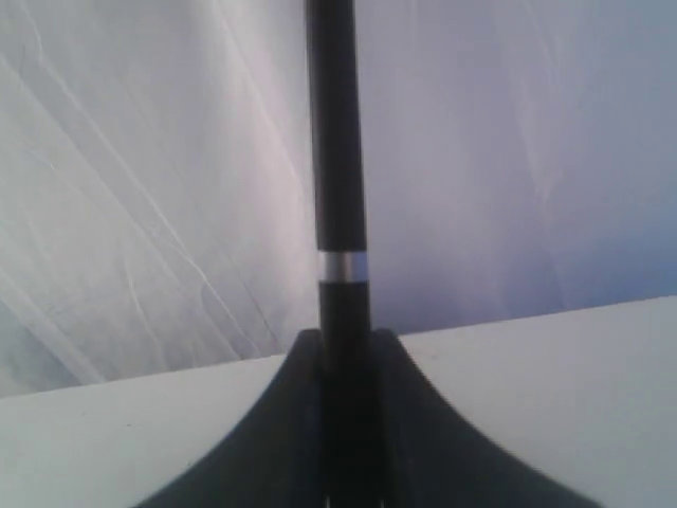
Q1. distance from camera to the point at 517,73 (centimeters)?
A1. 49.3 centimeters.

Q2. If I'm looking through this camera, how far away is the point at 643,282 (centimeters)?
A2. It's roughly 60.4 centimeters from the lens.

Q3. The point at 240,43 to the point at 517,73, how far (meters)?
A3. About 0.270 meters apart.

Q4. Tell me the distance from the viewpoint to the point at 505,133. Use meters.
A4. I'd say 0.529 meters.

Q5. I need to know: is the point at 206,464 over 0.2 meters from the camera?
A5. no

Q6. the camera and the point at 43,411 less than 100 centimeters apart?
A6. yes

